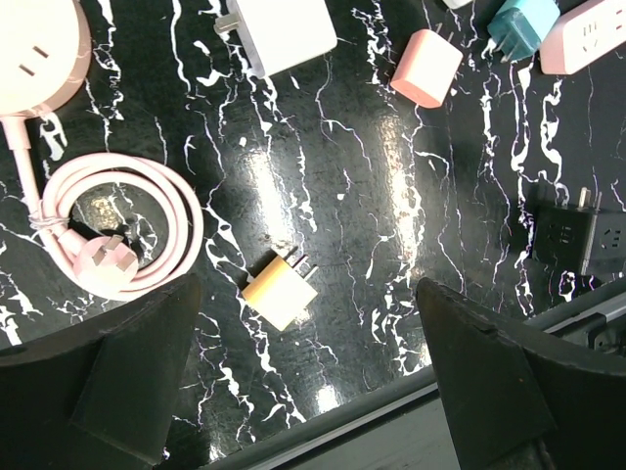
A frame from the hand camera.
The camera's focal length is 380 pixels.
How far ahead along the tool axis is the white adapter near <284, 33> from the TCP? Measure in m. 0.179 meters ahead.
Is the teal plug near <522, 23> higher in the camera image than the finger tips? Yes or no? Yes.
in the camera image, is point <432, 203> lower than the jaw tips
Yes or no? No.
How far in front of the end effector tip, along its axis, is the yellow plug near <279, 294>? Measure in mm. I'd say 74 millimeters.
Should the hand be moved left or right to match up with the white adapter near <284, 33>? Left, judging by the image.
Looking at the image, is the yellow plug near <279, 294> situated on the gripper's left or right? The answer is left.
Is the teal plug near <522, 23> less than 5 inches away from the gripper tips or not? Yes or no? No.
